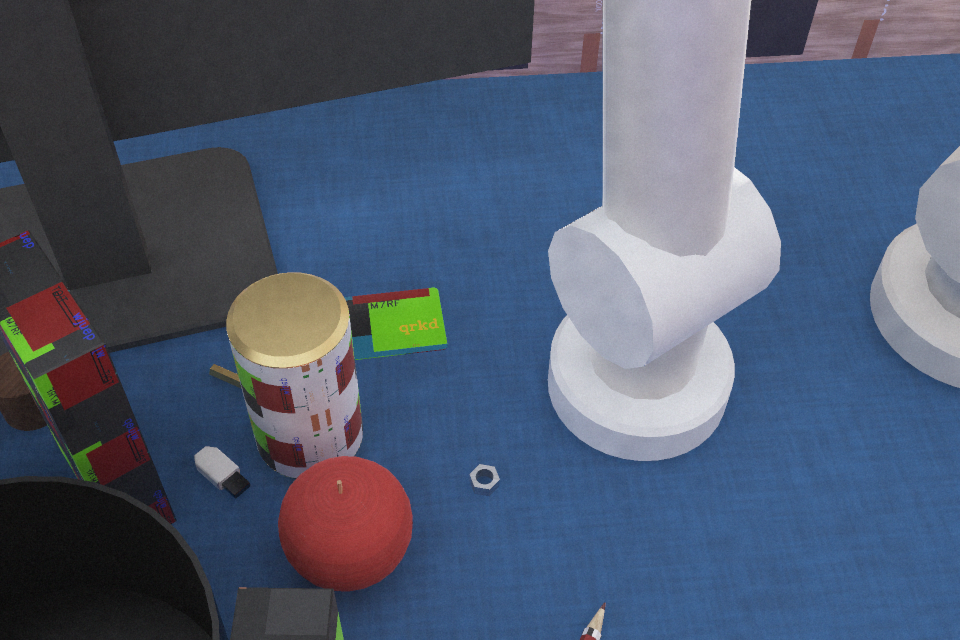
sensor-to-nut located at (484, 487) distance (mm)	672
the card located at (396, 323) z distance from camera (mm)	759
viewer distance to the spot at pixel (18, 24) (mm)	602
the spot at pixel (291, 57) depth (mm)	704
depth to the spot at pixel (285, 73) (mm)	712
